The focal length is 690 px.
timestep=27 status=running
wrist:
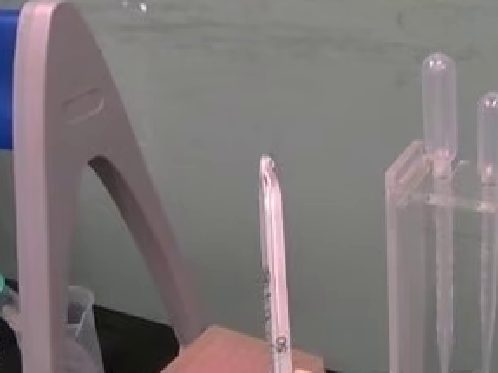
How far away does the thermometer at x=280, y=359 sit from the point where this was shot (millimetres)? ~159 mm
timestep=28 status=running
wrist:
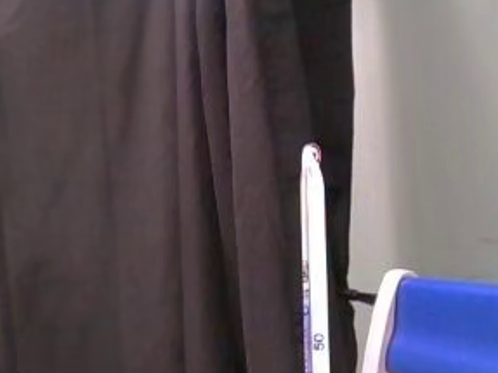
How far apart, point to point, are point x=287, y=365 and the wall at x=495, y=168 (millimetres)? ~412 mm
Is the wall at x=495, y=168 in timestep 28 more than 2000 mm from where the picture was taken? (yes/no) No
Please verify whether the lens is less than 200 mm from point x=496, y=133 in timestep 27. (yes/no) No
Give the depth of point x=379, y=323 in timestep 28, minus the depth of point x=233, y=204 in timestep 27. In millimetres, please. -301 mm
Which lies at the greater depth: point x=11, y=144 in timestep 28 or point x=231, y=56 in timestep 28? Point x=11, y=144 in timestep 28
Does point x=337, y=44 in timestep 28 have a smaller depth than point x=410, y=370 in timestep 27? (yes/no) No
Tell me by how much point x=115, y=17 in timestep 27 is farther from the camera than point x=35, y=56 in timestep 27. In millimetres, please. ~482 mm
